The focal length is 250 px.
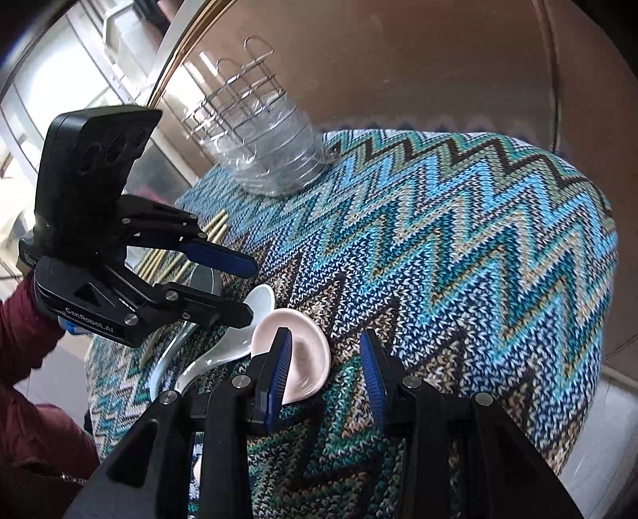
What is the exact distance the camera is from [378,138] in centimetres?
23.7

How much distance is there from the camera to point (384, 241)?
0.508 feet

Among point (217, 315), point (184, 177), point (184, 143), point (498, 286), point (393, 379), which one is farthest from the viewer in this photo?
point (184, 177)

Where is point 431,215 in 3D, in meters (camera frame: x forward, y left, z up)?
(0.146, -0.069, 0.037)

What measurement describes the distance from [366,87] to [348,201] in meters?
0.145

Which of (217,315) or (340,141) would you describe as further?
(340,141)

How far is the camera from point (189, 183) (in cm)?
102.9

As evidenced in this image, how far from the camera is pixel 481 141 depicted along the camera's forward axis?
0.161 meters

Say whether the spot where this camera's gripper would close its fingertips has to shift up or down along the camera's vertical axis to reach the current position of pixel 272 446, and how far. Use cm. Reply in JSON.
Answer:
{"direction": "down", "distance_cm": 6.3}

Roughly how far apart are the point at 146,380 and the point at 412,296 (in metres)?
0.259

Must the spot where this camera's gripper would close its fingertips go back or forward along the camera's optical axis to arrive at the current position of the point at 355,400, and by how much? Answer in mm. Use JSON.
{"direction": "back", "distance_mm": 19}

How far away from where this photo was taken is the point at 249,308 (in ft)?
0.490

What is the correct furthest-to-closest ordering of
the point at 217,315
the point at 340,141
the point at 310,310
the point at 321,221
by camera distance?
the point at 340,141 → the point at 321,221 → the point at 310,310 → the point at 217,315

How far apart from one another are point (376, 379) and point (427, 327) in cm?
4.7

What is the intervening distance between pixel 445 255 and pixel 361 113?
0.217m

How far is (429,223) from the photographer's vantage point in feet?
0.473

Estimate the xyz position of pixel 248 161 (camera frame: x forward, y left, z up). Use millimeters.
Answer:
(202, 70, 102)

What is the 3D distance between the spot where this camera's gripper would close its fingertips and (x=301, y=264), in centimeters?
6.7

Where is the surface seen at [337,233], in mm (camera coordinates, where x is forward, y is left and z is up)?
(180, -10, 28)

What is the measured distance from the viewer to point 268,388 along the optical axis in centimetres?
7.6

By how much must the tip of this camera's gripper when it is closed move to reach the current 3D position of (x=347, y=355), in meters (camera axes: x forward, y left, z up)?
(-0.003, -0.011, -0.008)

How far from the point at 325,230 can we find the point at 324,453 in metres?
0.152

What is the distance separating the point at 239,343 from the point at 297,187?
0.150 meters

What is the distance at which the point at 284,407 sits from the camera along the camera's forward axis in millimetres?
124

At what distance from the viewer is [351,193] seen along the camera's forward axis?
0.199 metres

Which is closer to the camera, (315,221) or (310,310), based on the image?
(310,310)

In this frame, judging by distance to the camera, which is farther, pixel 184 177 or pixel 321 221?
pixel 184 177
